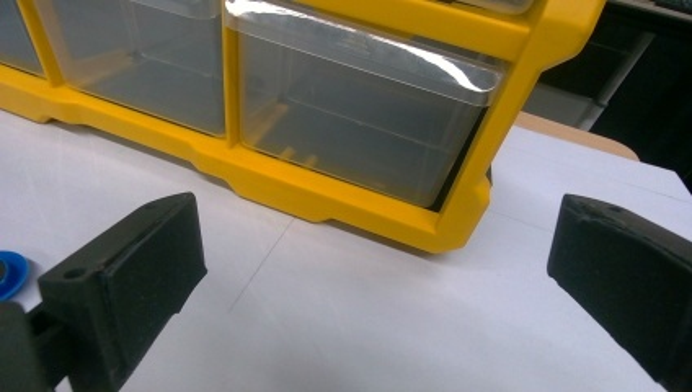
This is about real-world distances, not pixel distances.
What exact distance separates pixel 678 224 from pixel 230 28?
1.093 ft

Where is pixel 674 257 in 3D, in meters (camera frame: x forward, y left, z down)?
(0.063, -0.059, 0.011)

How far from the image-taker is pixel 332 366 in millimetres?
145

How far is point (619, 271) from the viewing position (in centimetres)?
7.2

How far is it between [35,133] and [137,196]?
90 millimetres

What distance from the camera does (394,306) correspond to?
0.171 m

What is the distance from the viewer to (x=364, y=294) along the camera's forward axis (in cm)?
17.3

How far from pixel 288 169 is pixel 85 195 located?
4.30 inches

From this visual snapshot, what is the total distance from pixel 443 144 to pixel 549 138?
0.232 meters

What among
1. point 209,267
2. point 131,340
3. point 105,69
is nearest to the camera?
point 131,340

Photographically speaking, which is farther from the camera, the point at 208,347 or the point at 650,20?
the point at 650,20

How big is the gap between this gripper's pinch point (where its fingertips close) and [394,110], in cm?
6.9

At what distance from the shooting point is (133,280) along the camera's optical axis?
0.062 m

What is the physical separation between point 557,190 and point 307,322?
22.1 centimetres

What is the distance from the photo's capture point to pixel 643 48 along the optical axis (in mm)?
1128

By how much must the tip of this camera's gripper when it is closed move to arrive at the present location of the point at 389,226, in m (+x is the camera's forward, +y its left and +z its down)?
(0.072, -0.014, 0.009)

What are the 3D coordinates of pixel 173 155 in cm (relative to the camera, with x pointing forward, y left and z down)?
(20.9, 10.2, -2.3)

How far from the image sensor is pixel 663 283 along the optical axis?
2.53 inches

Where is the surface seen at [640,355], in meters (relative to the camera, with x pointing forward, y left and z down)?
(0.069, -0.058, 0.031)

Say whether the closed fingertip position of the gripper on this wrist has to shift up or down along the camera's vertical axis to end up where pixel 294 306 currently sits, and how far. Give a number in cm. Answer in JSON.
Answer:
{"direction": "down", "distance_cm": 4.4}

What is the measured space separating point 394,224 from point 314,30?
98 millimetres

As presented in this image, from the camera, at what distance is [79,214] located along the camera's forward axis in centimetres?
17.9

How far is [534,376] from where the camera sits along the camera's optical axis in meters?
0.157

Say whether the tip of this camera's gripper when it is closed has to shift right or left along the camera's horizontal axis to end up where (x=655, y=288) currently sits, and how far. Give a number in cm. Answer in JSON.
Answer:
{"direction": "right", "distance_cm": 4.9}

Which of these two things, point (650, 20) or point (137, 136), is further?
point (650, 20)

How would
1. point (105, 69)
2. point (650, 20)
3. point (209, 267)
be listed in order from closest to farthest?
1. point (209, 267)
2. point (105, 69)
3. point (650, 20)

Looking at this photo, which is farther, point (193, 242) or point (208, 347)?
point (208, 347)
